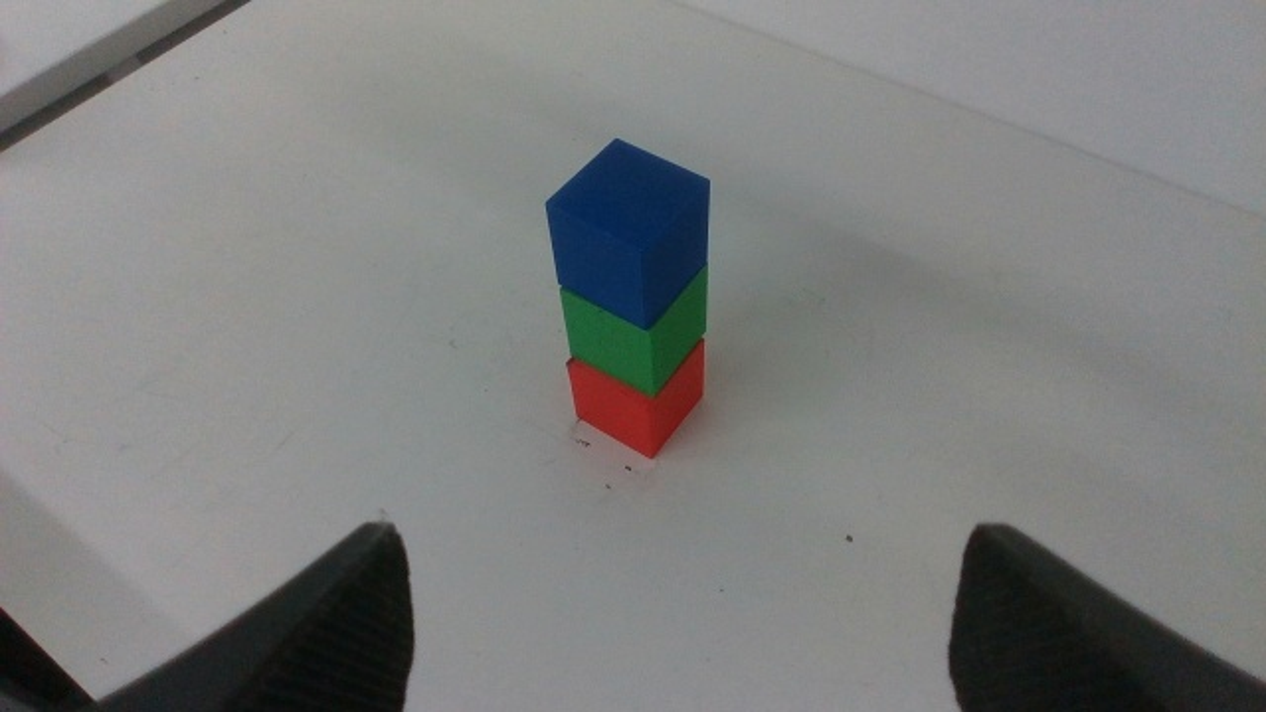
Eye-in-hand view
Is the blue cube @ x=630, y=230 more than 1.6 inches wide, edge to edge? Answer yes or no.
Yes.
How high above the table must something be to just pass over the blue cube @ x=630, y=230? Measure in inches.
6.1
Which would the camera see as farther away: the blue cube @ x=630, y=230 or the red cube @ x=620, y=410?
red cube
